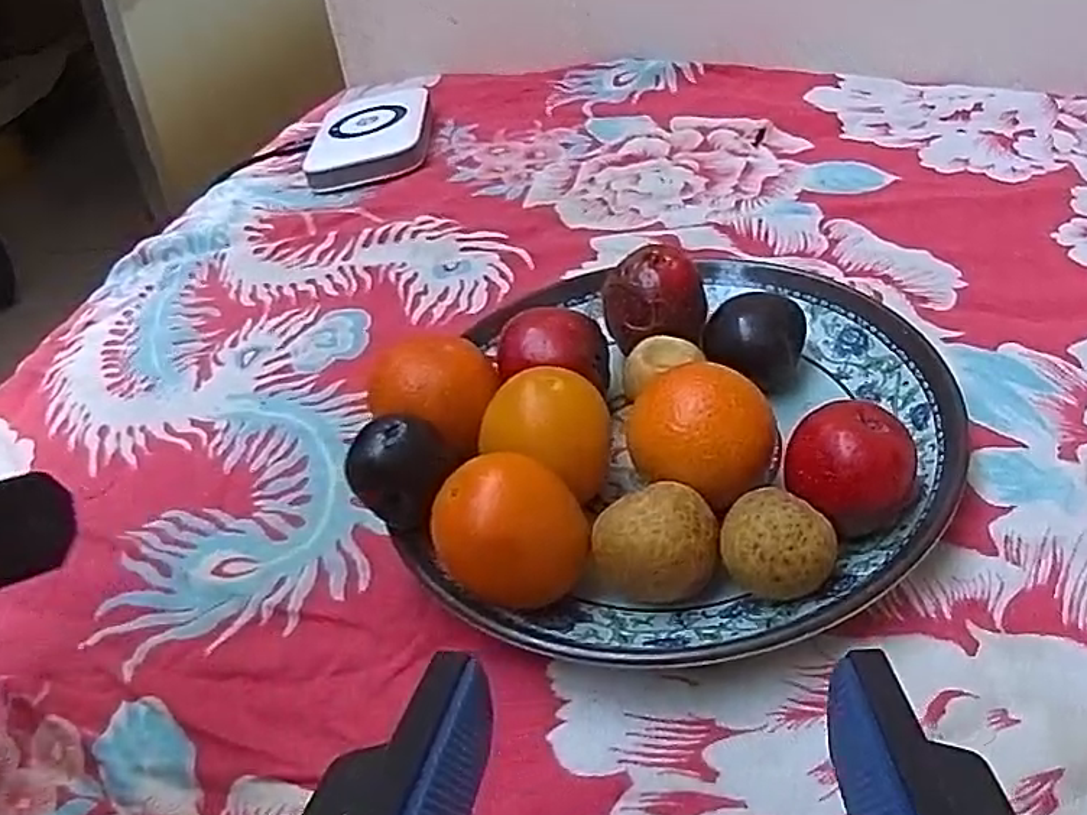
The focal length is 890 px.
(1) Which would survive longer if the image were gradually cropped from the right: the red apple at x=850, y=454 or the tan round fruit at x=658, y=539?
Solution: The tan round fruit.
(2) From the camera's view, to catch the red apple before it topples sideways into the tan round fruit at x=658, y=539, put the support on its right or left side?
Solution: Left.
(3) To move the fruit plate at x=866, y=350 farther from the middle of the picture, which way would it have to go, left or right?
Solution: Right.
